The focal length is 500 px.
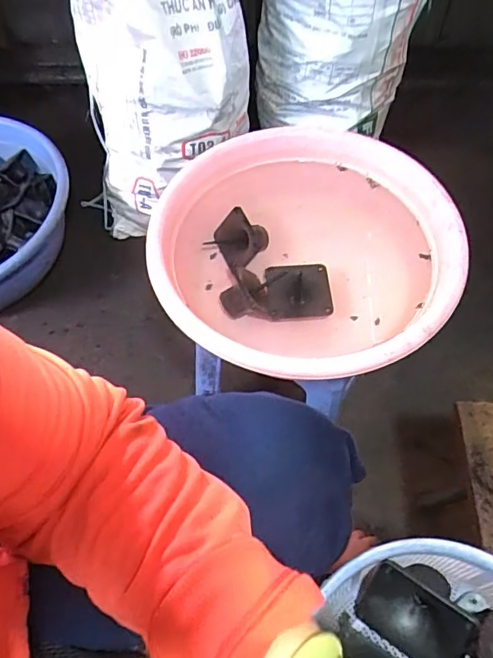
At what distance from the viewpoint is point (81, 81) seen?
5.639ft

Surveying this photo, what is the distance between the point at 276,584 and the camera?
24.4 cm

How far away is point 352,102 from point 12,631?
138.5 centimetres

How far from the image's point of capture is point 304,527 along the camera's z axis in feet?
1.200

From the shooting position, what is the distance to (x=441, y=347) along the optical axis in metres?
1.433

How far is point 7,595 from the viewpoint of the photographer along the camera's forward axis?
266 millimetres

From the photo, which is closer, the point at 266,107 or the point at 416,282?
the point at 416,282

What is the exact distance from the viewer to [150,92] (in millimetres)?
1099

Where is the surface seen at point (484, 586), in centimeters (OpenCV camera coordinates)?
(23.2, 25.1, 48.4)

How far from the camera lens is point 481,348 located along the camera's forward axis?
1394 millimetres

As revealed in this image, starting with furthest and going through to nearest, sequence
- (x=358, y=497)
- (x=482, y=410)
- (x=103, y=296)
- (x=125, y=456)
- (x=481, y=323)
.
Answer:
1. (x=481, y=323)
2. (x=103, y=296)
3. (x=358, y=497)
4. (x=482, y=410)
5. (x=125, y=456)

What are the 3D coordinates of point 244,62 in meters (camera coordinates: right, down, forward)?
(-0.006, -0.627, 1.170)

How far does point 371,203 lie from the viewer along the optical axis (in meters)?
0.797

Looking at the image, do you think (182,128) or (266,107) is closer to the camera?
(182,128)

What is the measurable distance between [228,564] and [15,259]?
1.112 meters

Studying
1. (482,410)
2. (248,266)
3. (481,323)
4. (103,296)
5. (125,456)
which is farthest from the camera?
(481,323)

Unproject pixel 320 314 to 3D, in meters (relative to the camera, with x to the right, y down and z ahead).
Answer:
(0.108, -0.021, 0.726)

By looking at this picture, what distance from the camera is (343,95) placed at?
1319mm

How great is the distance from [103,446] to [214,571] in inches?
3.68

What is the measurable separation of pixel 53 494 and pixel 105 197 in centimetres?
129.9

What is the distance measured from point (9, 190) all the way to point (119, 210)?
11.71 inches

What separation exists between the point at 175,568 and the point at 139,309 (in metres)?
1.053

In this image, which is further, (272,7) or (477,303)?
(477,303)
